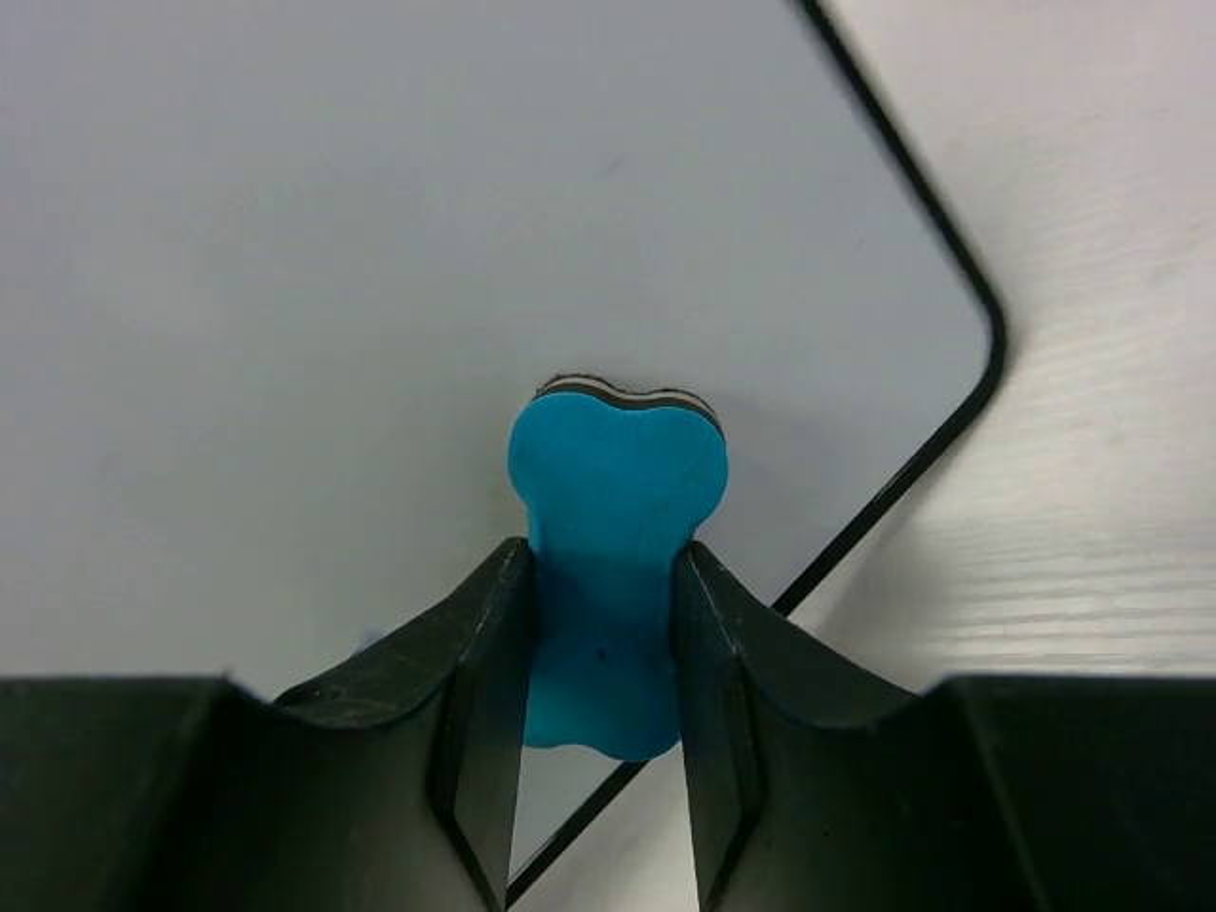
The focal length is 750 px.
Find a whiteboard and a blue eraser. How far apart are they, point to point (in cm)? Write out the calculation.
Whiteboard: pixel (310, 232), depth: about 14.8 cm
Blue eraser: pixel (618, 474), depth: about 13.3 cm
Difference across the image: about 7.7 cm
Depth difference = 14.8 - 13.3 = 1.5 cm
Distance = sqrt(difference across the image^2 + depth difference^2) = sqrt(7.7^2 + 1.5^2) = 7.8 cm
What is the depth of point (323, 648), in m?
0.170
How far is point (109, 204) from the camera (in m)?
0.140
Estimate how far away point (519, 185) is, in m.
0.153
